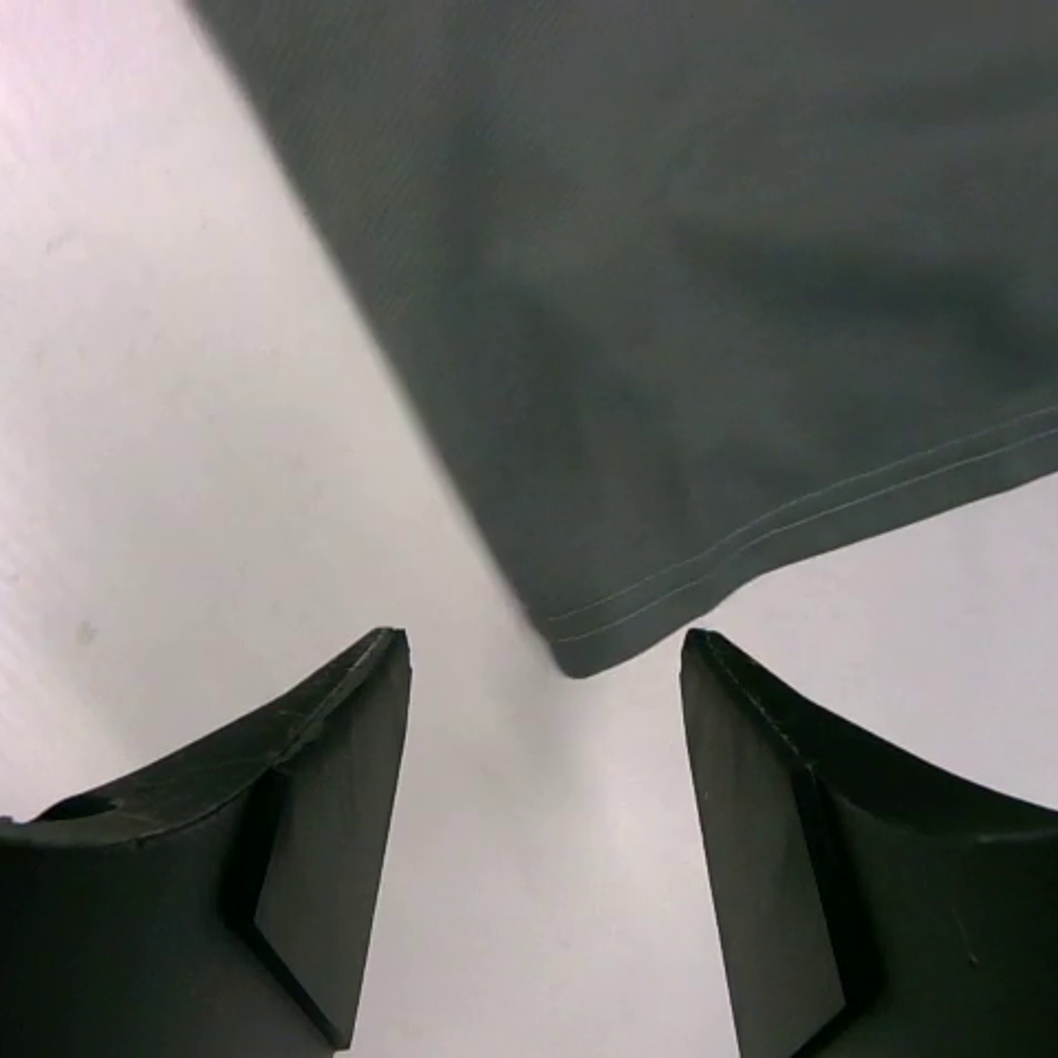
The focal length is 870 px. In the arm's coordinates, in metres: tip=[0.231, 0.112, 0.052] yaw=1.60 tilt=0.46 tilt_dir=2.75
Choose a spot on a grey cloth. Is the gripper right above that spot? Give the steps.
Grey cloth: pixel (737, 287)
Where the gripper would land: (499, 524)
Offset right in the picture ≈ 0.050 m
Offset up in the picture ≈ 0.051 m
Picture right, in the arm's axes = (cos(yaw), sin(yaw)) = (cos(1.60), sin(1.60)) = (-0.029, 1.000)
Picture up, in the arm's axes = (-sin(yaw), cos(yaw)) = (-1.000, -0.029)
Move = offset right * picture right + offset up * picture up = 0.050 * (-0.029, 1.000) + 0.051 * (-1.000, -0.029) = (-0.052, 0.049) m
Target = tip + move = (0.231, 0.112) + (-0.052, 0.049) = (0.179, 0.161) m
Distance to move = sqrt((-0.052)^2 + 0.049^2) = 0.071 m
Lined up (within 0.02 m)? 0.071 >= 0.02, so no
